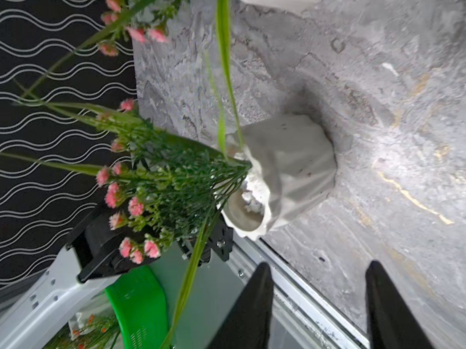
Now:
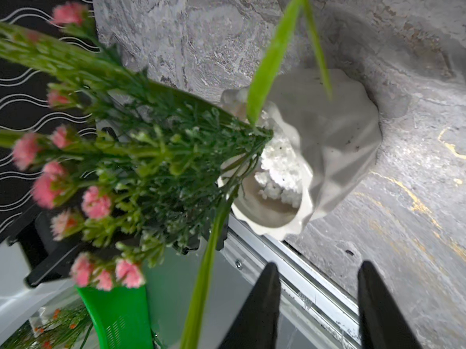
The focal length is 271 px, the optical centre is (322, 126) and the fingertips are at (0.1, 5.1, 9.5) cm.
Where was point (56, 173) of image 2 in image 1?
[115, 189]
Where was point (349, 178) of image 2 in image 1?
[304, 196]
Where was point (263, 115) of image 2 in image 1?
[238, 153]
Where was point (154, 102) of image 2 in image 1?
[170, 147]
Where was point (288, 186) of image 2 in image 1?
[263, 202]
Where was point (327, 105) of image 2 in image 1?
[288, 144]
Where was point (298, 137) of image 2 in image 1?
[260, 168]
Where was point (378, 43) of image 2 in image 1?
[330, 98]
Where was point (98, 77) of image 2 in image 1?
[138, 138]
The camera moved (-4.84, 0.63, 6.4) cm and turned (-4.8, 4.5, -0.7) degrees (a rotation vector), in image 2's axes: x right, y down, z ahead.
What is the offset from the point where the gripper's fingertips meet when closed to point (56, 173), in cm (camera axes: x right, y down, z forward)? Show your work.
In image 1: (115, 189)
Lens distortion: small
With the camera's turn undone = (115, 189) rotated by (4.8, -4.5, 0.7) degrees = (82, 166)
Disparity in x = 82 - 56 = 26 px
Pixels from centre = 82 - 322 = -240 px
Depth = (focal length * move right - pixels from centre * move ahead) / disparity = (271 * (-4.84) - (-240) * 6.4) / 26 = (-1311.64 - (-1536)) / 26 = 224.36 / 26 = 8.6 cm
Right of the camera = (x - centre x) * depth / focal length = (56 - 322) * 8.6 / 271 = -8.4 cm
Down from the camera = (y - centre y) * depth / focal length = (173 - 126) * 8.6 / 271 = 1.5 cm
From the fingertips = (right, down, depth) - fingertips = (-8.4, 1.5, 8.6) - (0.1, 5.1, 9.5) = (-8.5, -3.6, -0.9) cm
Between the fingers? no
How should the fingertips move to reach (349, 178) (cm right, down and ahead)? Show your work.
In image 1: (304, 196)
Lens distortion: small
With the camera's turn undone = (304, 196) rotated by (4.8, -4.5, 0.7) degrees = (282, 172)
Disparity in x = 282 - 349 = -67 px
Pixels from centre = 282 - 322 = -40 px
Depth = (focal length * move right - pixels from centre * move ahead) / disparity = (271 * (-4.84) - (-40) * 6.4) / (-67) = (-1311.64 - (-256)) / (-67) = -1055.64 / (-67) = 15.8 cm
Right of the camera ~ 1.6 cm
Down from the camera ~ 2.8 cm
From the fingertips = (right, down, depth) - fingertips = (1.6, 2.8, 15.8) - (0.1, 5.1, 9.5) = (1.5, -2.3, 6.3) cm
Between the fingers? no
